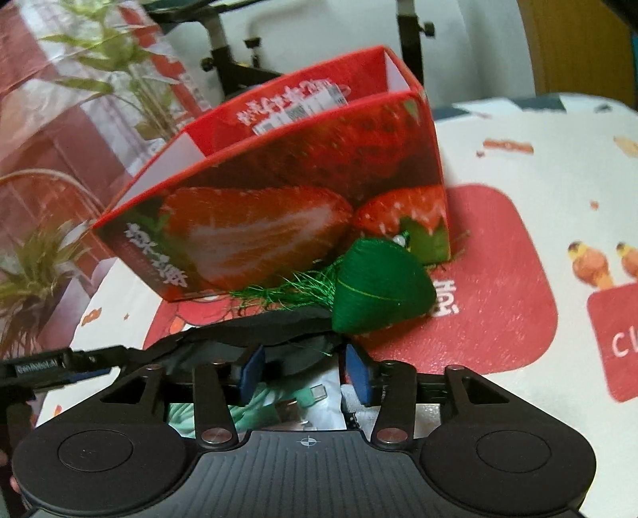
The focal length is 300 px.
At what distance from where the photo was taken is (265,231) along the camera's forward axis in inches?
8.29

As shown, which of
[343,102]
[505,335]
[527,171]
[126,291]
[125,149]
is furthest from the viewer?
[125,149]

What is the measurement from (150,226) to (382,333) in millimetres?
202

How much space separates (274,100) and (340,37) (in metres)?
0.863

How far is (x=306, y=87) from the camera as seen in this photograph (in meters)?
0.313

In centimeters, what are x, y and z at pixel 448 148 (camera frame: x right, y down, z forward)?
(16.5, -15.1, 29.3)

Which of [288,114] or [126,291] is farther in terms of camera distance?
[126,291]

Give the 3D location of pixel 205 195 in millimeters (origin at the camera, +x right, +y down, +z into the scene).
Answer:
(-69, -58, 191)

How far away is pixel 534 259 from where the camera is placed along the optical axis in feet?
0.557

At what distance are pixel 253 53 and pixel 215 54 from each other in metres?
0.127

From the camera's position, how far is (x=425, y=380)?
3.38 inches

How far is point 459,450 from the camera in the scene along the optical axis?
48 millimetres

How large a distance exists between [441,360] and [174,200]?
212 millimetres

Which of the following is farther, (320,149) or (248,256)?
(248,256)

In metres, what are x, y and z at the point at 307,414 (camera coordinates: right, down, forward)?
(0.001, 0.065, 0.134)

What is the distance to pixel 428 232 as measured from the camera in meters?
0.185

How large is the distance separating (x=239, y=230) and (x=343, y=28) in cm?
109.1

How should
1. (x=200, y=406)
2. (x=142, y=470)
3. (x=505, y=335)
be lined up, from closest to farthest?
(x=142, y=470) < (x=200, y=406) < (x=505, y=335)

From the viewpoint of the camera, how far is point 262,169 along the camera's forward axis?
0.169 m

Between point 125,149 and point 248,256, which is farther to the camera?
point 125,149

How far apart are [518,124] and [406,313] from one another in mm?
318

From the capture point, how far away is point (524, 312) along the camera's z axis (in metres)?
0.153

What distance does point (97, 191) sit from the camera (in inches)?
18.79
